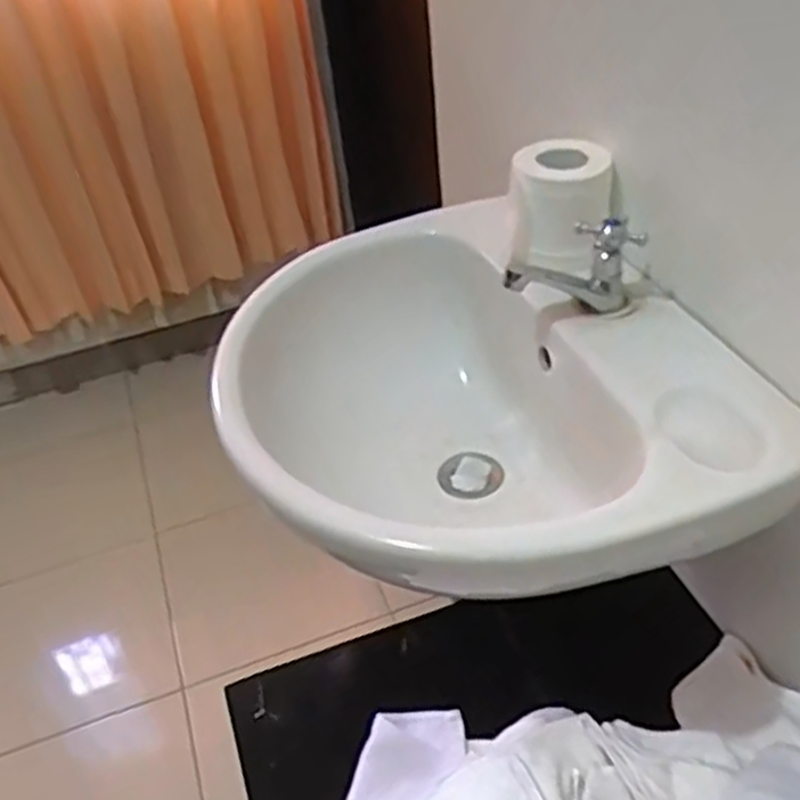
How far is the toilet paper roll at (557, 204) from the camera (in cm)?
80.2
